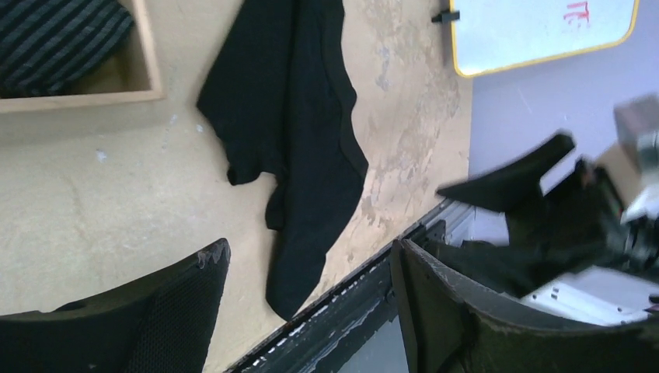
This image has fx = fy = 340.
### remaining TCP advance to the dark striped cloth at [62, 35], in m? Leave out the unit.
0.073

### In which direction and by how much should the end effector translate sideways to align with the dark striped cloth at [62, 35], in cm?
left by 11.7

